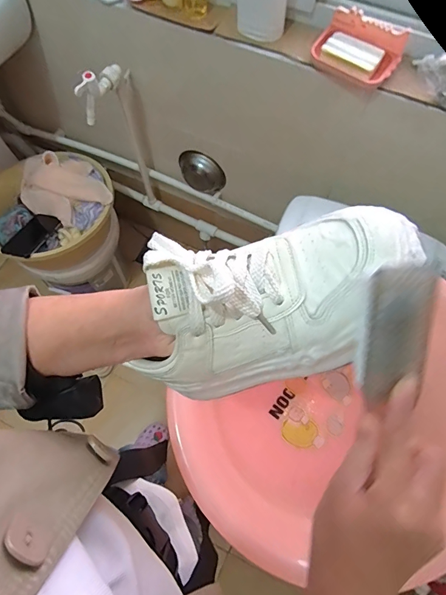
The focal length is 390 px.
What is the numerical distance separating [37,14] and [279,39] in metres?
0.64

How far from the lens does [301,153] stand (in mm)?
1184

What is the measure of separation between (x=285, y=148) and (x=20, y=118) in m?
0.83

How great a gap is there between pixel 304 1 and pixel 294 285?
66.8 centimetres

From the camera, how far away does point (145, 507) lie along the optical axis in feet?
1.25

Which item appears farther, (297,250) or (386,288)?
(297,250)

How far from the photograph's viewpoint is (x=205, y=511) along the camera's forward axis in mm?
426

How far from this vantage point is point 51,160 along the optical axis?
3.404 ft

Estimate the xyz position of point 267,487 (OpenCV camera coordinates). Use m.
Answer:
(0.061, 0.262, 0.540)

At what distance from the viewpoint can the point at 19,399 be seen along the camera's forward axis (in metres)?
0.29

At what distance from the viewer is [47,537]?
8.89 inches

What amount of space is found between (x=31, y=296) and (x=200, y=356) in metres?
0.14

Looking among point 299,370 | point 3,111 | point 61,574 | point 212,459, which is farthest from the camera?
point 3,111

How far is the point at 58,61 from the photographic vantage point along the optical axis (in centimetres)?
110.1

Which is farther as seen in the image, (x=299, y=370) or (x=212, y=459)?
(x=212, y=459)

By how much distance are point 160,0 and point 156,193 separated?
0.56 meters

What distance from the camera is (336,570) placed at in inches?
8.99

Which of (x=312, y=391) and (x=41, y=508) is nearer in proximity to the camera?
(x=41, y=508)

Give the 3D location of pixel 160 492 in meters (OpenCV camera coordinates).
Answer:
(-0.068, 0.211, 0.421)

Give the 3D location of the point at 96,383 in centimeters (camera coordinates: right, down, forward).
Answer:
(-11.1, 7.6, 34.2)

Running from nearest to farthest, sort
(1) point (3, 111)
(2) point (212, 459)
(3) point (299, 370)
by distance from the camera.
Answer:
(3) point (299, 370), (2) point (212, 459), (1) point (3, 111)

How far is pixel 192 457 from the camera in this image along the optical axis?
555 mm

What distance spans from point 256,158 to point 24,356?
110.4 cm
